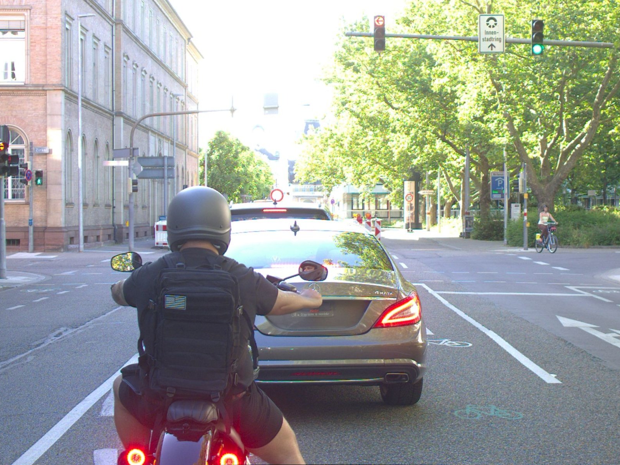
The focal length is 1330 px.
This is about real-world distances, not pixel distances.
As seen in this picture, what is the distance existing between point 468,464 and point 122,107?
170 feet

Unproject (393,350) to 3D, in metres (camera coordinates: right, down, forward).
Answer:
(0.57, 0.81, 9.17)

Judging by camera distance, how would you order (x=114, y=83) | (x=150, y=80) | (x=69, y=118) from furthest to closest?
(x=150, y=80)
(x=114, y=83)
(x=69, y=118)

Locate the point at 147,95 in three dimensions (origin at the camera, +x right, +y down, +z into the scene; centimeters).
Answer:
(-812, -680, 6657)

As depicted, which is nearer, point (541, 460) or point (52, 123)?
point (541, 460)

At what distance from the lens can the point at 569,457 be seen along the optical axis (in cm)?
830

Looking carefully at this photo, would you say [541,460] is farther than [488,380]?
No

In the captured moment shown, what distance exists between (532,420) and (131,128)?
2059 inches

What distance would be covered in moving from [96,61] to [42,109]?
20.1 feet

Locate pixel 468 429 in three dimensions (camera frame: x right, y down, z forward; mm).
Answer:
(1110, 1375, 9304)

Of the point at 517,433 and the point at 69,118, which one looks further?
the point at 69,118

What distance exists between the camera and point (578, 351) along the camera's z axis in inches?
576

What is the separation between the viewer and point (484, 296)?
24.0m

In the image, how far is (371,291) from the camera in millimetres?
9260

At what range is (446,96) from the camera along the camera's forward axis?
2803 inches

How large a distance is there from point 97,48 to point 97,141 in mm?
3728

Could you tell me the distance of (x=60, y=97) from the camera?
48.4 meters

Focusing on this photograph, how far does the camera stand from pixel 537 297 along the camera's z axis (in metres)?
23.7

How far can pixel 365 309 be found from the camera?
9275mm

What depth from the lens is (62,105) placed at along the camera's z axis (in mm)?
48342

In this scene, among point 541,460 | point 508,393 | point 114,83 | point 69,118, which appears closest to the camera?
point 541,460

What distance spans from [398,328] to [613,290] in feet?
58.9

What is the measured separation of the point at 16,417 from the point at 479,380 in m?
4.24
